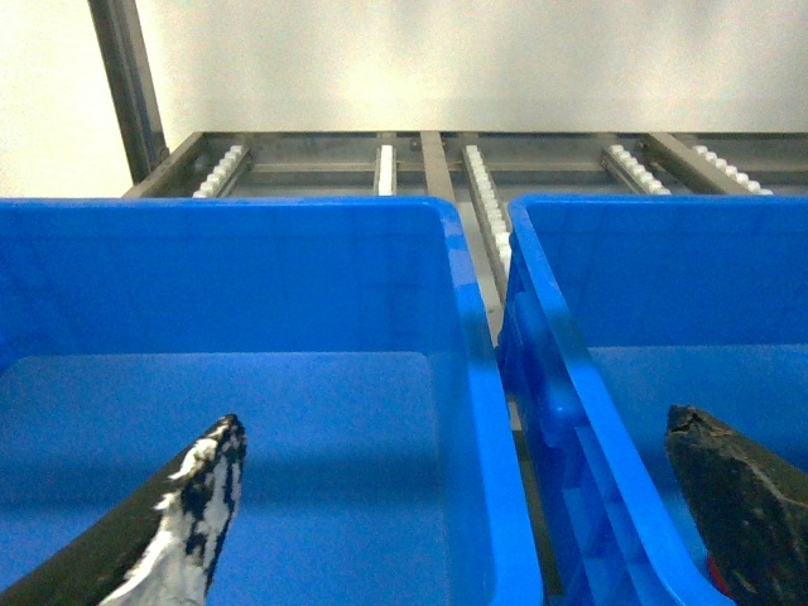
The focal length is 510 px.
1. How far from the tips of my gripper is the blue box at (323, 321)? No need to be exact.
37 centimetres.
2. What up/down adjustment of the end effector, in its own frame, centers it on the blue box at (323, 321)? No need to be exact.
16 centimetres down.
